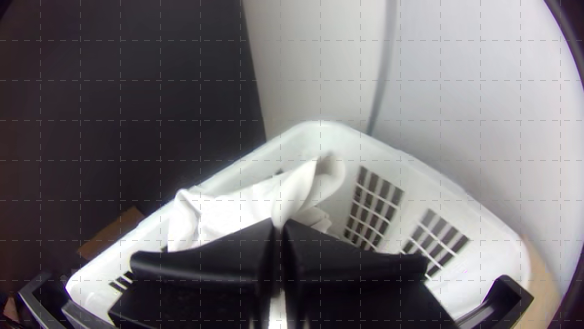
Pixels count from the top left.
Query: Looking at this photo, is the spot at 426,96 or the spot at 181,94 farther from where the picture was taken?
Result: The spot at 181,94.
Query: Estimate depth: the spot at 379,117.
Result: Roughly 0.465 m.
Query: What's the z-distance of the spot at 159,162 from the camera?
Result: Roughly 0.605 m.
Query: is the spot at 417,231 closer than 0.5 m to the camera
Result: Yes.
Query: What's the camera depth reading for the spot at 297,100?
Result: Roughly 0.743 m.
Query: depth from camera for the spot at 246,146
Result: Roughly 0.877 m.
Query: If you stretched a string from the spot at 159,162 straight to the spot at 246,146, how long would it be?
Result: Roughly 0.376 m.
